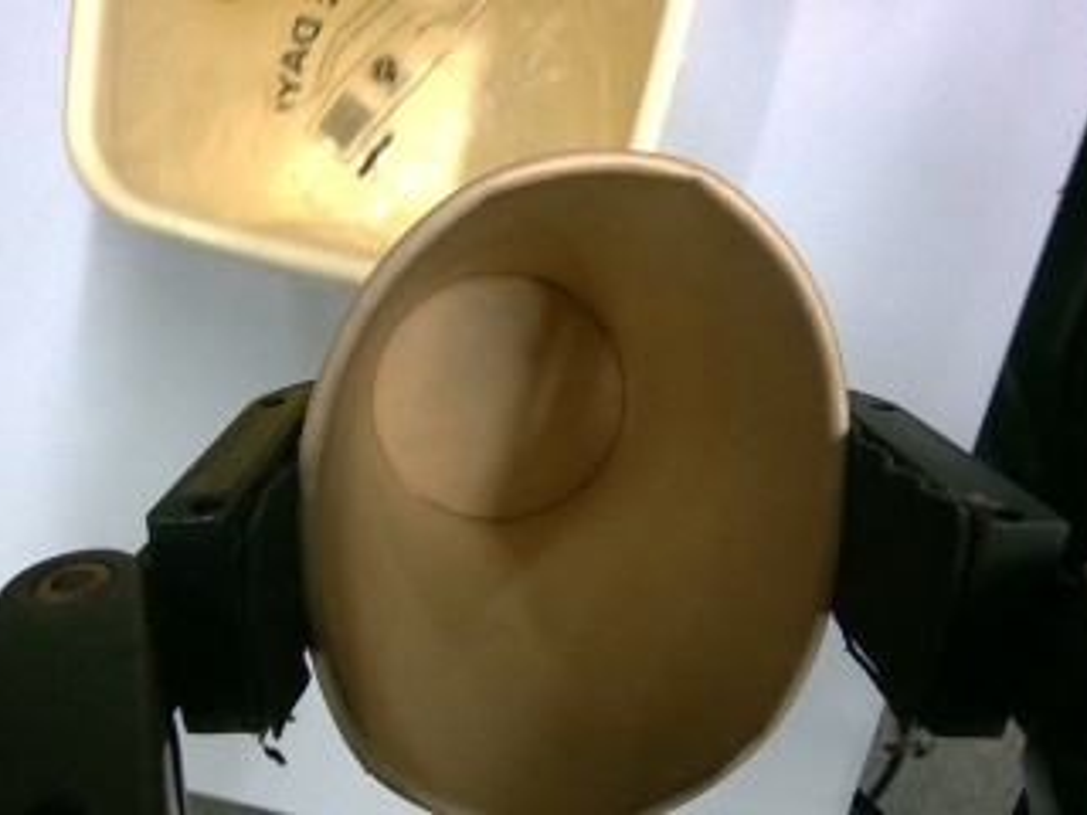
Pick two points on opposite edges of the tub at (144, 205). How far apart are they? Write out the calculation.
Physical span: about 15.8 cm
Edges: (69, 140), (657, 140)
Span in pixels = 657 - 69 = 588 px
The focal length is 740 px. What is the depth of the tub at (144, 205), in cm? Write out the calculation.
Distance from the camera = focal length * physical span / span in pixels = 740 * 15.8 / 588 = 19.9 cm
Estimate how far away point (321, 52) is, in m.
0.298
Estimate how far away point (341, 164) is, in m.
0.327
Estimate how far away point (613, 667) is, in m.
0.106
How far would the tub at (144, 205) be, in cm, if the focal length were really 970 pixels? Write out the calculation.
Distance from the camera = focal length * physical span / span in pixels = 970 * 15.8 / 588 = 26.1 cm
